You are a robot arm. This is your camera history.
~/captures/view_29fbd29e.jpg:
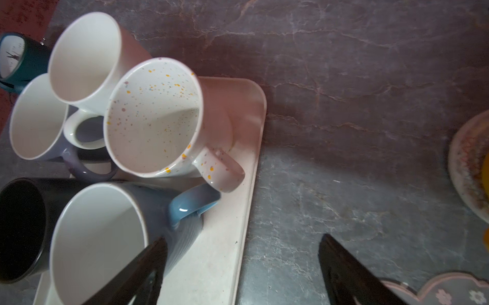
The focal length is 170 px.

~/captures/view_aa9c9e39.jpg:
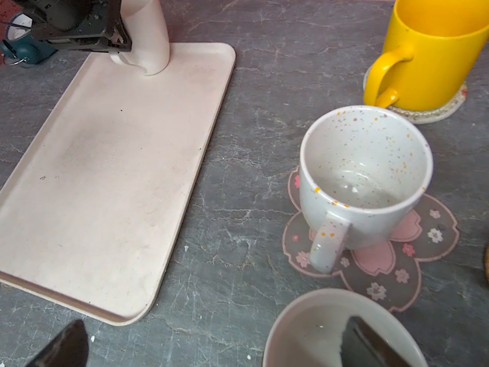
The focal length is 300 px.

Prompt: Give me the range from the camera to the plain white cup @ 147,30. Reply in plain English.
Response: Roughly 15.4 inches from the viewpoint.

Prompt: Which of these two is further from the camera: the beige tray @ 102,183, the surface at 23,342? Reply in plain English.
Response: the beige tray @ 102,183

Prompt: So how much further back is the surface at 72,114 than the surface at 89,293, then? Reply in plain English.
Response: By about 5.3 inches.

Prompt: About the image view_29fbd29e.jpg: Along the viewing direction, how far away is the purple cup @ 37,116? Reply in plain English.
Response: 7.6 inches or so.

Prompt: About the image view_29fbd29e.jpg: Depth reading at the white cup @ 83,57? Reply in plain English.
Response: Estimated at 6.5 inches.

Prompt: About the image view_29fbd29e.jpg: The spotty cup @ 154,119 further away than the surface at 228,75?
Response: nope

